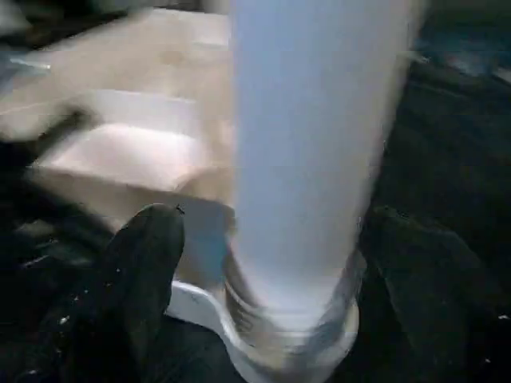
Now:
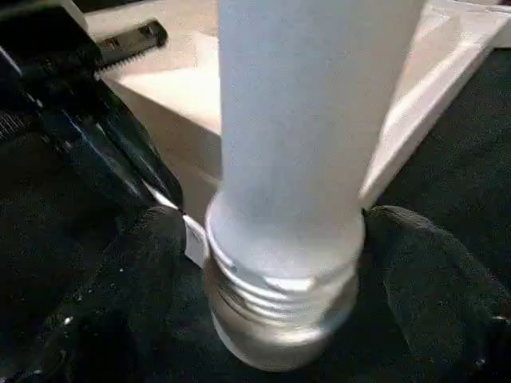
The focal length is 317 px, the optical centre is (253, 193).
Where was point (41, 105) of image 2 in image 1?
out of view
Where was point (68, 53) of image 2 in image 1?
out of view
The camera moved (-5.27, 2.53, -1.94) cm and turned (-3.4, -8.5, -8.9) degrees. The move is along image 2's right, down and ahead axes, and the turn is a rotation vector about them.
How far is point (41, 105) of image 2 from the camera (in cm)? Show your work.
Match in image 1: out of view, so can't triangulate
Estimated depth ≈ 13.6 cm
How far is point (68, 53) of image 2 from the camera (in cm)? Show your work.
Match in image 1: out of view, so can't triangulate
Estimated depth ≈ 13.9 cm
